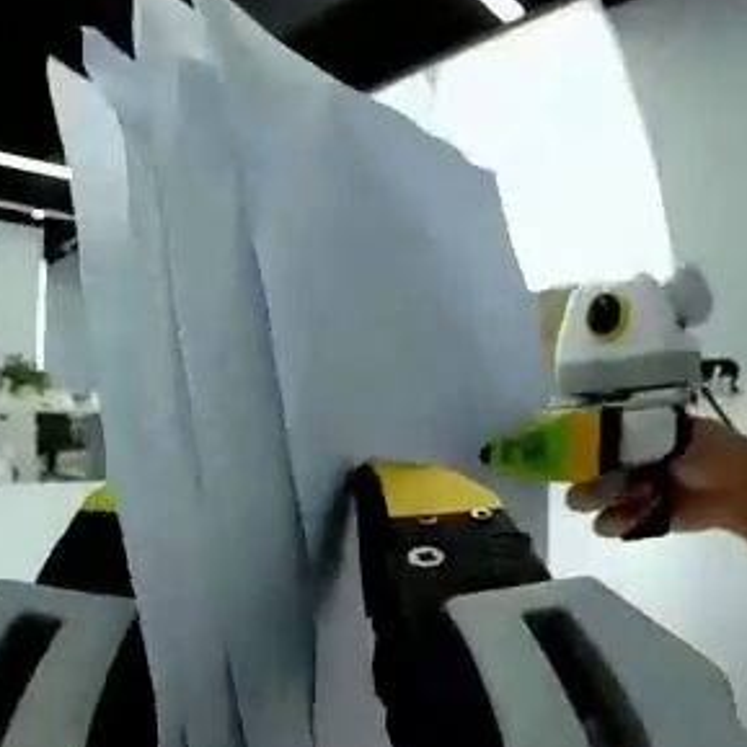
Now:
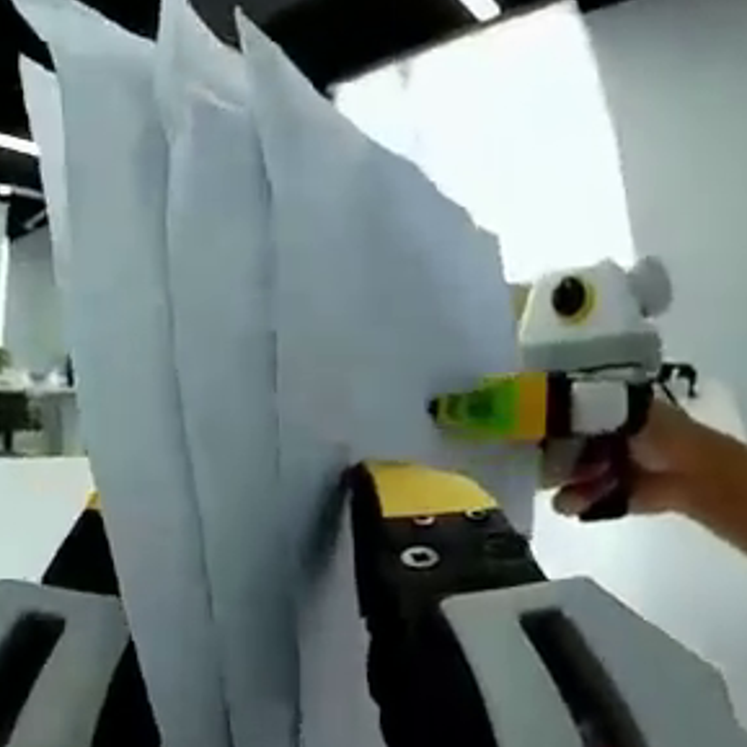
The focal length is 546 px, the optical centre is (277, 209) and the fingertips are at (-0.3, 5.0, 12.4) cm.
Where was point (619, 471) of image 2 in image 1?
[661, 491]
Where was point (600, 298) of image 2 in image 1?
[637, 314]
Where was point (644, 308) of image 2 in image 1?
[683, 320]
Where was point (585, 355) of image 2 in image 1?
[623, 375]
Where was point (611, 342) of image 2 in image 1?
[650, 360]
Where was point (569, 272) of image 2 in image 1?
[604, 288]
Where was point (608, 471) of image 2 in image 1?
[651, 492]
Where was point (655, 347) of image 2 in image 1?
[696, 361]
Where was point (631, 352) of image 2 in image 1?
[672, 371]
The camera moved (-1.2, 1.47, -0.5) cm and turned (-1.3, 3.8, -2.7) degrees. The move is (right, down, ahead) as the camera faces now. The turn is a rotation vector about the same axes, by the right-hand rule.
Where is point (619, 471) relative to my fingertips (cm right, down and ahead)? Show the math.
Same point in image 1: (661, 491)
Lens distortion: too large to triangulate
Depth ≈ 25.3 cm
Right of the camera ≈ 20.6 cm
Down from the camera ≈ 15.8 cm
From the fingertips = (right, down, depth) - fingertips = (20.6, 15.8, 25.3) - (-0.3, 5.0, 12.4) = (20.9, 10.8, 12.9) cm
If I closed now, would that point be between the fingertips? no
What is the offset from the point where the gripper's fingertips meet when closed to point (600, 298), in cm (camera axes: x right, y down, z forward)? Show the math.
Same point in image 1: (637, 314)
Lens distortion: too large to triangulate
Depth ≈ 26.7 cm
Right of the camera ≈ 18.3 cm
Down from the camera ≈ 5.1 cm
From the fingertips = (right, down, depth) - fingertips = (18.3, 5.1, 26.7) - (-0.3, 5.0, 12.4) = (18.6, 0.1, 14.3) cm
If I closed now, would that point be between the fingertips? no
